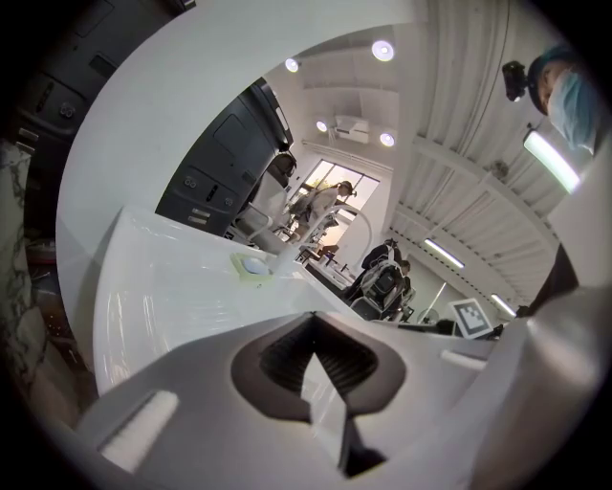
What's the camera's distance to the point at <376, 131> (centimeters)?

399.9 centimeters

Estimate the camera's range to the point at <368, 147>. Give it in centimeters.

477.7 centimeters

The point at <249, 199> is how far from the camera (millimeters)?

1079 millimeters

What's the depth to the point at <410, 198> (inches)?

106.0 inches

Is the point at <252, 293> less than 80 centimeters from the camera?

Yes

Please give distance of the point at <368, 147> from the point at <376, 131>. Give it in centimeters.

79.6 centimeters

